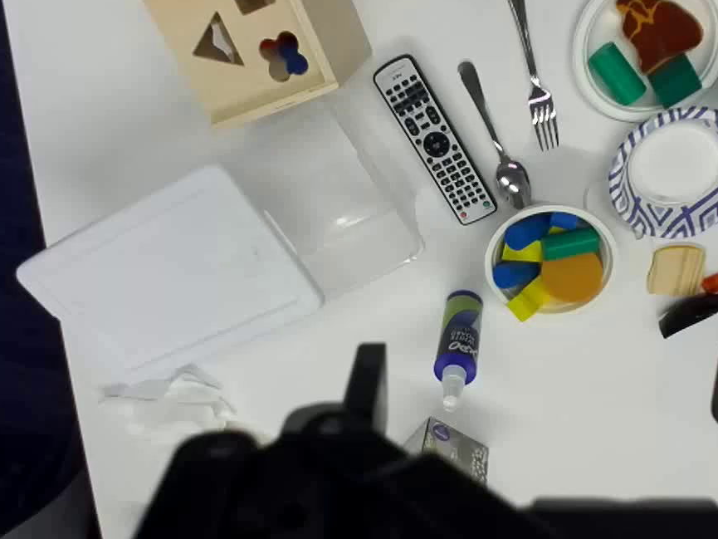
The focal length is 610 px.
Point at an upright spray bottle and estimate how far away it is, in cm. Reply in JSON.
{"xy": [462, 328], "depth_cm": 73.5}
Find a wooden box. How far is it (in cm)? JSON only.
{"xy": [247, 88], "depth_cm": 55.1}
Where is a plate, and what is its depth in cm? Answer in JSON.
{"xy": [582, 54], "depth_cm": 62.4}
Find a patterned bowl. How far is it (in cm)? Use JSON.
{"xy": [679, 165], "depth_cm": 68.6}
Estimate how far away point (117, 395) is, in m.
0.96
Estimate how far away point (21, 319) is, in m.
1.85
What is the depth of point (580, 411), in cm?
91.0
